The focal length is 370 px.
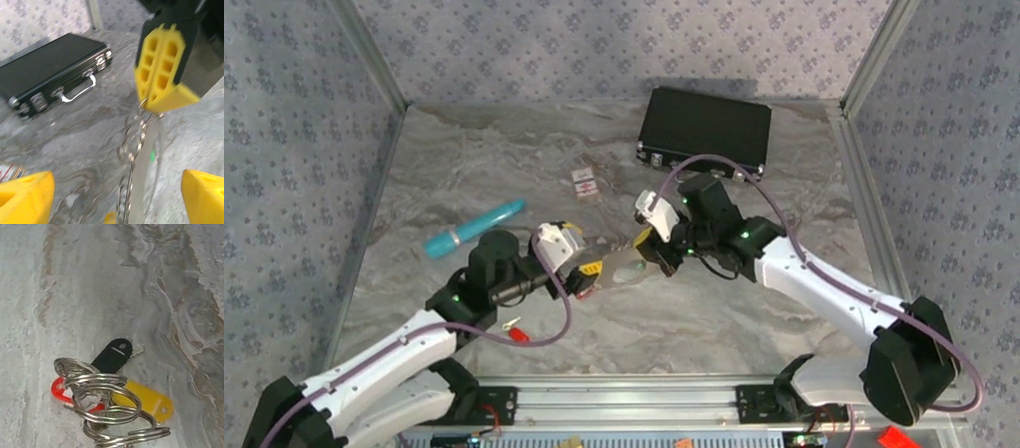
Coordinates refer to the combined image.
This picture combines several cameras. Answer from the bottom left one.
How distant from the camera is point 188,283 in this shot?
0.316m

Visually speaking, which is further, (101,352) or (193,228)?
(193,228)

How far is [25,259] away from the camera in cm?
35.8

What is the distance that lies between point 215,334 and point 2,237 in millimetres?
231

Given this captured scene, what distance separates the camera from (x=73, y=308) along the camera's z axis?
323 mm

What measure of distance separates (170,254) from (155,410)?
149 millimetres

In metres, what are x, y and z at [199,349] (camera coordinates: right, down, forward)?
(0.069, 0.011, 0.286)

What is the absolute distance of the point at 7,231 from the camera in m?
0.379

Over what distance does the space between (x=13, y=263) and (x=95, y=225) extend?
87mm

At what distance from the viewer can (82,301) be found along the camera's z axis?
1.066ft

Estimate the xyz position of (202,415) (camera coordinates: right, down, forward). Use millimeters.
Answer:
(67, 58, 262)

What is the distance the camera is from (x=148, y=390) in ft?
0.883

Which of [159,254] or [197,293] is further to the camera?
[159,254]

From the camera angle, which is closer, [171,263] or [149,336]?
[149,336]

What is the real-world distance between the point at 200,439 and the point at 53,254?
216mm

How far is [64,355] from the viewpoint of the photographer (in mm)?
303

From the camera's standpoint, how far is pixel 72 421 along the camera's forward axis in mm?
276
